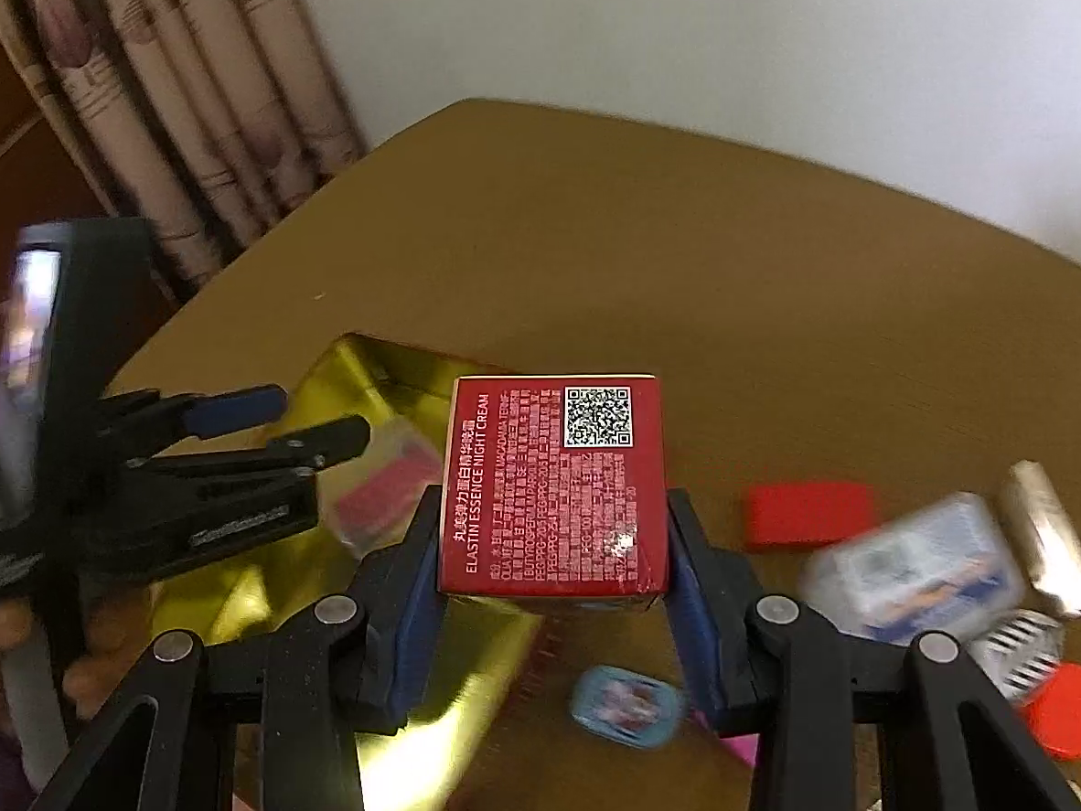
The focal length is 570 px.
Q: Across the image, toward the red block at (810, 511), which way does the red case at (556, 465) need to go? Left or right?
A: Right.
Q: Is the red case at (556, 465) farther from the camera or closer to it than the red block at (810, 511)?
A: Closer.
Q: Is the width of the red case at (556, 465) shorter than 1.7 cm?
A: Nope.
